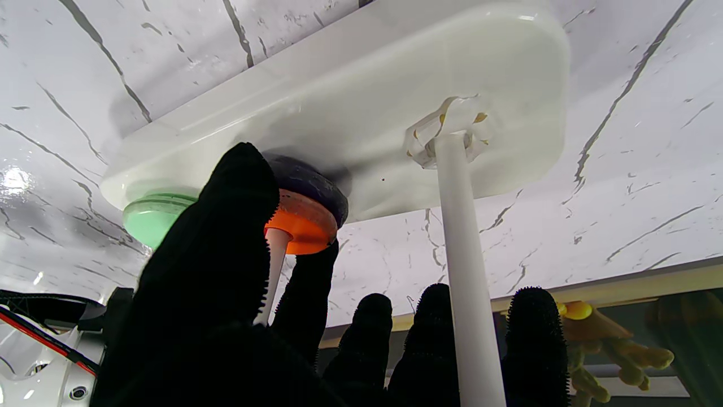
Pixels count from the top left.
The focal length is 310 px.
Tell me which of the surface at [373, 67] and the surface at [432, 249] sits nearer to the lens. the surface at [373, 67]
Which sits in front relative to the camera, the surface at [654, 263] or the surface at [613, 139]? the surface at [613, 139]
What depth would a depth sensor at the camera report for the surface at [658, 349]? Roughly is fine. roughly 17 inches
